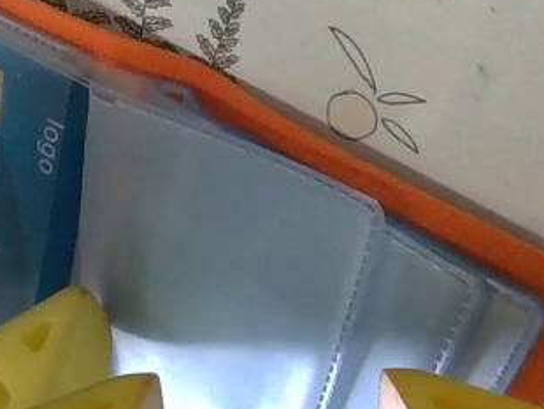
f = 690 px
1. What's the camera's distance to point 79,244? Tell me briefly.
Around 131 millimetres.
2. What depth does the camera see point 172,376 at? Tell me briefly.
It's 129 millimetres away.
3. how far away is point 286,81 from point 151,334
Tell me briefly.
About 53 millimetres.
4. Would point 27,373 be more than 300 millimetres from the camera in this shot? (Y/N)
N
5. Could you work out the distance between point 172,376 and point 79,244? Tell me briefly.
Roughly 30 millimetres in a straight line.
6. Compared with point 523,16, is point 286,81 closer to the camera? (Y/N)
N
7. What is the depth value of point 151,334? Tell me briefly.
That's 128 millimetres.
